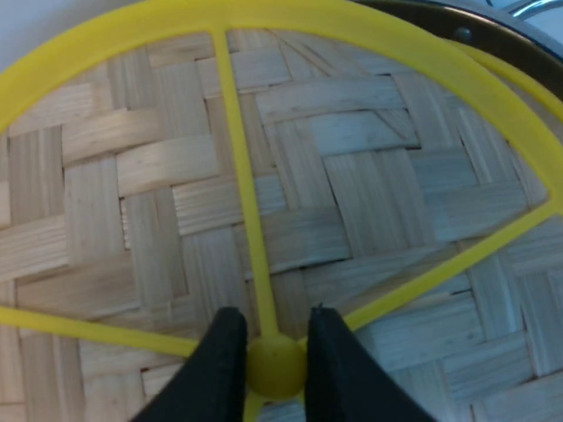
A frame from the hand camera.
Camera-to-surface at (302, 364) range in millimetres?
114 millimeters
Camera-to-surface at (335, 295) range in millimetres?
130 millimeters
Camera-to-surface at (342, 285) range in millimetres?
132 millimeters
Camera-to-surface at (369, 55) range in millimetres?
158 millimeters
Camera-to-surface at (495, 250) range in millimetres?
141 millimeters
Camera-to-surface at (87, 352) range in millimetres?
125 millimeters
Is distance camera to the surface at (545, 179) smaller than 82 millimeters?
no
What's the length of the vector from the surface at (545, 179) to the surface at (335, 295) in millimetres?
69 millimeters
